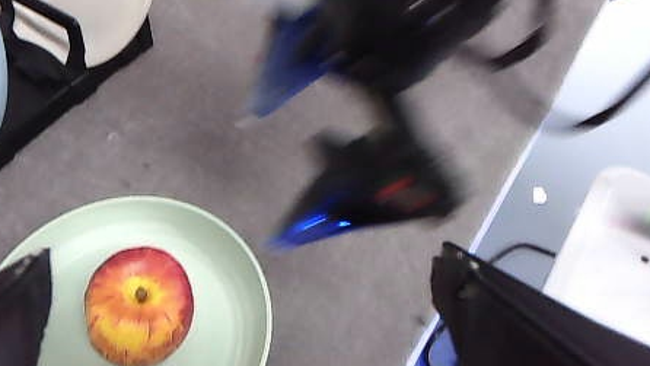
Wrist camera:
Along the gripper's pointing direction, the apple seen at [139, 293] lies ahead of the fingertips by 0.25 m.
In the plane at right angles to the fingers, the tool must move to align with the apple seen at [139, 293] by 0.07 m left and 0.17 m down.
